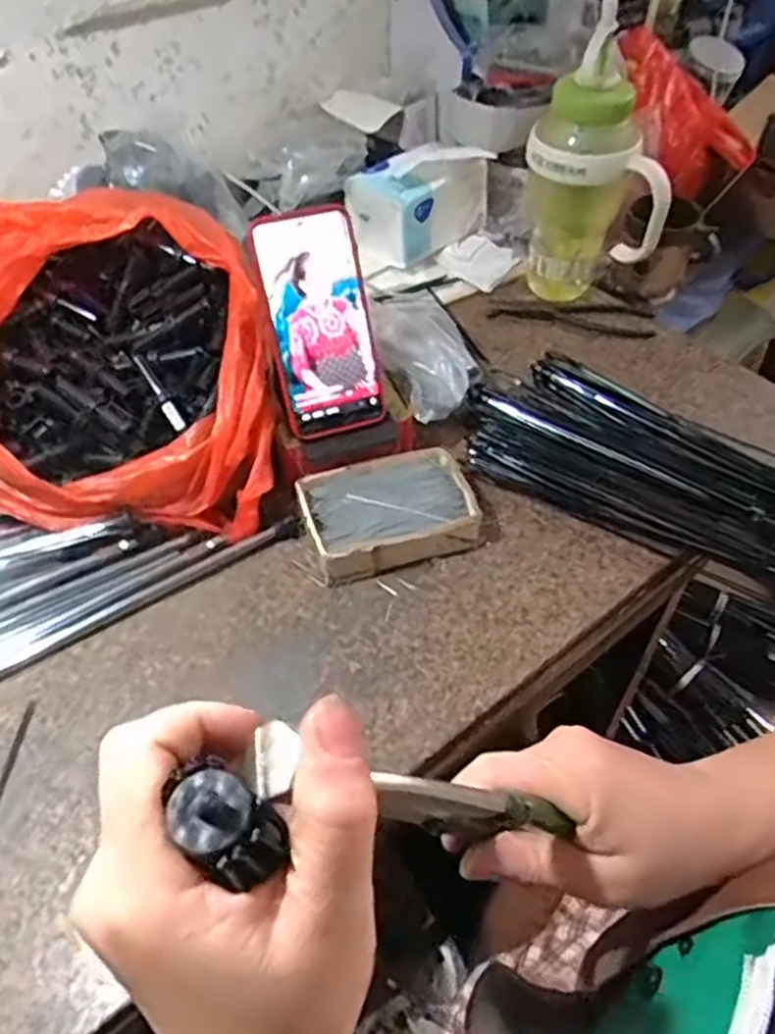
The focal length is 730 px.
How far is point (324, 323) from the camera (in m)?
0.554
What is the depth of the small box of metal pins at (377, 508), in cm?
58.3
